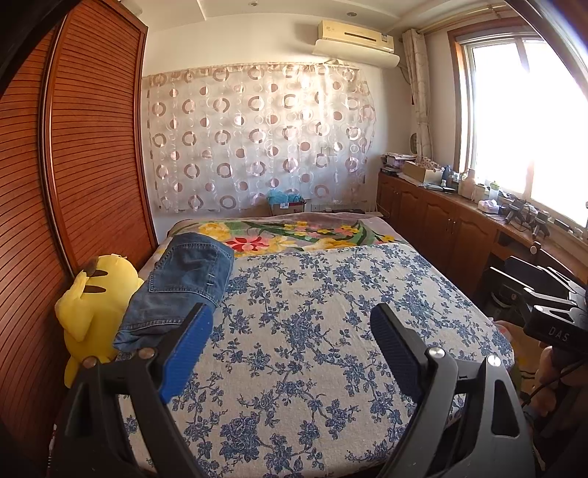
The z-distance from the camera to the point at [207, 182] is 201cm.
The estimated depth of the point at [219, 96] from the camera is 167cm.
The point at [279, 319] is at a depth of 36cm.
The point at [286, 202] is at a depth of 206cm.
A string stretched from the point at [349, 175] to the point at [203, 71] would measure 179cm.
The point at [349, 175] appears at a camera distance of 217cm.
